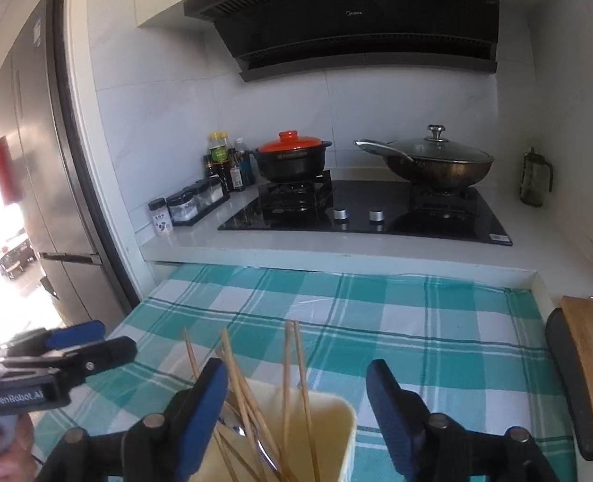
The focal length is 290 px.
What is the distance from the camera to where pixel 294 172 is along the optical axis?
0.820 m

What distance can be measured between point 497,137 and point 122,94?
1.234m

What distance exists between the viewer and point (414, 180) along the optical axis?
26.83 inches

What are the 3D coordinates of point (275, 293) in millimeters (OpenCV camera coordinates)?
(-43, 107, 583)

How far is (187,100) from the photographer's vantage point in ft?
3.185

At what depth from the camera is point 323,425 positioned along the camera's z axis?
228mm

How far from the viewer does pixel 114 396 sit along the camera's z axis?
376mm

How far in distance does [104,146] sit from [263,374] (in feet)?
2.381

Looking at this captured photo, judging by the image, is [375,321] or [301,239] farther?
[301,239]

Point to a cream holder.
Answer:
(343, 436)

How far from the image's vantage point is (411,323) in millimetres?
454

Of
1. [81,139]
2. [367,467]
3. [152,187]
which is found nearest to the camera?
[367,467]

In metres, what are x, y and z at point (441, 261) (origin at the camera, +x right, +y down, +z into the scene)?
(0.283, 0.032, 0.520)

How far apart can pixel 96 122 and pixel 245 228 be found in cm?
53.7

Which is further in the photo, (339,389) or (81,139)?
(81,139)

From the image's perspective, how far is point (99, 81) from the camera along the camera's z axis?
1.957ft

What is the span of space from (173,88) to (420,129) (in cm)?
89.1

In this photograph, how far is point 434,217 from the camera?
2.240ft

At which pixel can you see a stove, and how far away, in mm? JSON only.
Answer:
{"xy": [395, 214], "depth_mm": 722}
